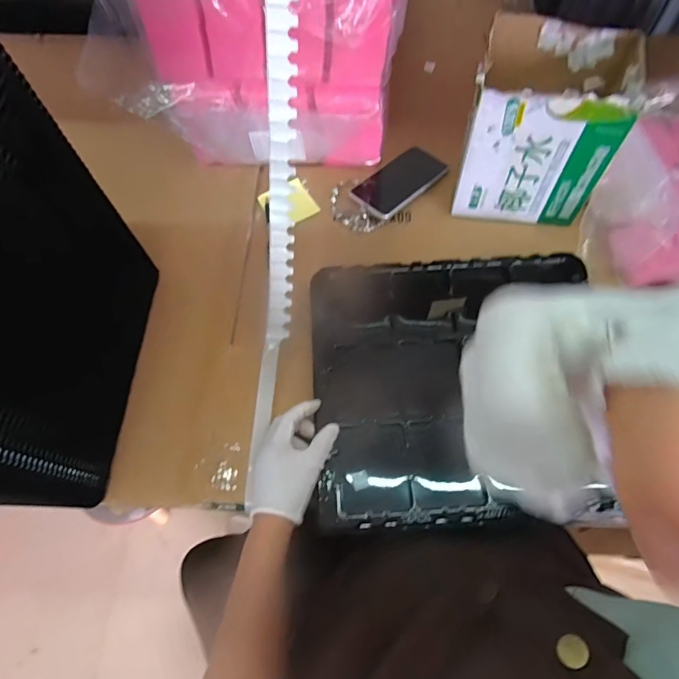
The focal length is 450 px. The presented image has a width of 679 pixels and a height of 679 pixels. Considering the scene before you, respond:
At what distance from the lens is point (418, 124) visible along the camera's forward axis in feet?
2.899

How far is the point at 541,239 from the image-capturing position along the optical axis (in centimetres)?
68.2

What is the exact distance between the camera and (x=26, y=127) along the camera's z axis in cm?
42.0

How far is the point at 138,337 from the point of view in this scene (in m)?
0.621

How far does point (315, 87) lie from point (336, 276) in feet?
0.887

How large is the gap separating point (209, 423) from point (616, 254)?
0.610 metres

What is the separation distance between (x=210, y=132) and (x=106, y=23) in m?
0.172

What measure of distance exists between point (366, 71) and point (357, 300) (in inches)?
12.05

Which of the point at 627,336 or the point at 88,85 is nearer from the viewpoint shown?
the point at 627,336

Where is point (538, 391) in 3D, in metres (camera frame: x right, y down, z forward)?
(0.045, 0.012, 0.101)

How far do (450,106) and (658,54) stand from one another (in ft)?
1.487

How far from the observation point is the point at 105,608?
3.853 ft

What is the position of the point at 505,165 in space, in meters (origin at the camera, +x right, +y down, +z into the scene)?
(0.223, -0.232, 0.605)

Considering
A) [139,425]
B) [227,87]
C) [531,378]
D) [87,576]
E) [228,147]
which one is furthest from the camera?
[87,576]

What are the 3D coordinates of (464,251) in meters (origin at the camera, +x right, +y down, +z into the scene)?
(0.204, -0.143, 0.736)

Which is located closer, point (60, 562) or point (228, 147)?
point (228, 147)

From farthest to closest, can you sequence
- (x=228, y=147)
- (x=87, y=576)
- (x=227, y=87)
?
(x=87, y=576), (x=228, y=147), (x=227, y=87)

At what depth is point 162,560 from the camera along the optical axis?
4.062ft

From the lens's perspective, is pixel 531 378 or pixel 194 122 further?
pixel 194 122

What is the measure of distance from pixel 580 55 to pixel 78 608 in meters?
1.570

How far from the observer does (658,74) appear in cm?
92.4

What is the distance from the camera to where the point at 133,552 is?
3.995 ft

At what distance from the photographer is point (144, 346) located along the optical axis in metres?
0.624
